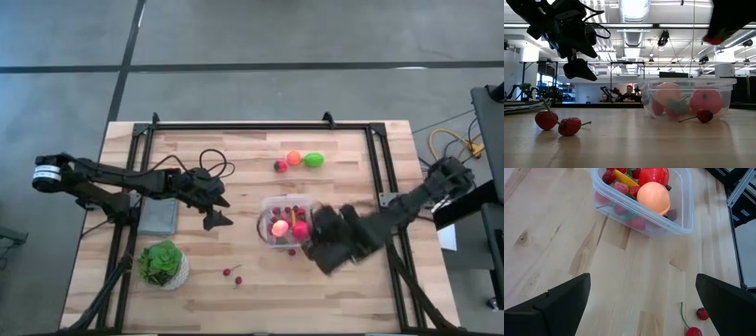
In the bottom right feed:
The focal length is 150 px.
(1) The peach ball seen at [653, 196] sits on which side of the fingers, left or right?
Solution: right
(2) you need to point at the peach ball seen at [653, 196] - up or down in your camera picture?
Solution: up
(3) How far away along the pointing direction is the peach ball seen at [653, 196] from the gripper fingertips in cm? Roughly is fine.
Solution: 14
